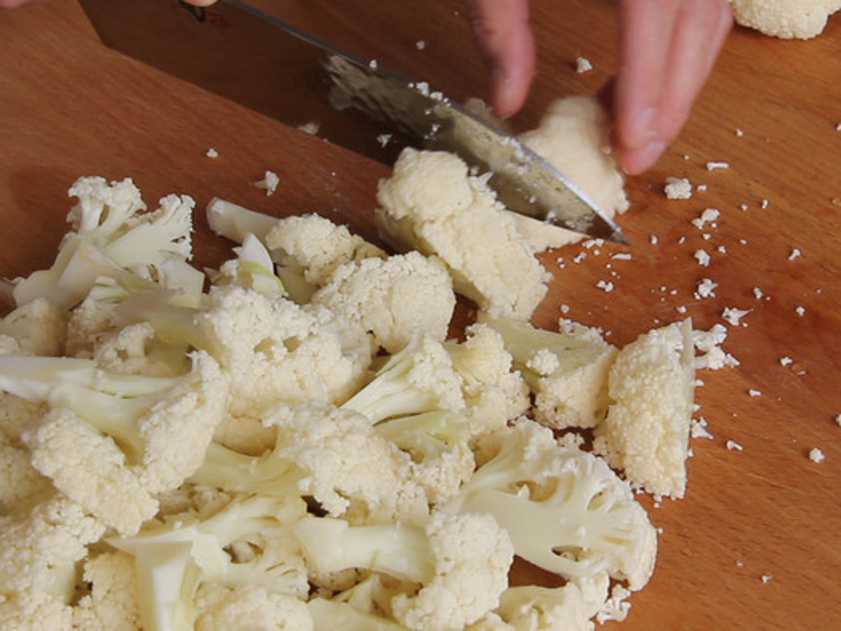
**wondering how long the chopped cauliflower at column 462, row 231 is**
About 6.2 cm.

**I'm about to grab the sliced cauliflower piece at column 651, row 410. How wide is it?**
About 2.5 cm.

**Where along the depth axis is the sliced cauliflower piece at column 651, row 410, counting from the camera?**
About 52.3 cm.

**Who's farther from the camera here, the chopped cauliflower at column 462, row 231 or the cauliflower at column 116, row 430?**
The chopped cauliflower.

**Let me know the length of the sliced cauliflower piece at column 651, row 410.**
About 4.7 cm.

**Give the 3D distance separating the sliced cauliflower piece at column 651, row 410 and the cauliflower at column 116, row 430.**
About 15.6 cm.

